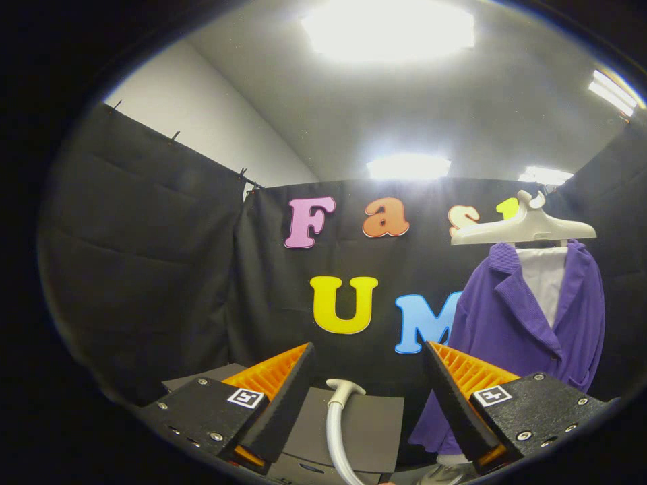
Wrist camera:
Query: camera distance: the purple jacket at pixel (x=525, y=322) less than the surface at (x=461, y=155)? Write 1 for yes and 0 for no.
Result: 1
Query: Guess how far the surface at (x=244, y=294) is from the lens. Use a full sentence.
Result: In camera coordinates, the surface at (x=244, y=294) has a depth of 106.8 cm.
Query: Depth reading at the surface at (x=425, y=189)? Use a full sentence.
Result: From where the picture was taken, the surface at (x=425, y=189) is about 103.7 cm away.
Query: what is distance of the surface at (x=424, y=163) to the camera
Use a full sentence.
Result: The range from the camera to the surface at (x=424, y=163) is 274.1 cm.
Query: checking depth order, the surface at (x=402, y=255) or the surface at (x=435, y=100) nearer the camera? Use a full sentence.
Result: Out of the surface at (x=402, y=255) and the surface at (x=435, y=100), closest to the camera is the surface at (x=402, y=255).
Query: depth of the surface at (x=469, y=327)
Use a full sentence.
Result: The distance from the camera to the surface at (x=469, y=327) is 29.7 cm.
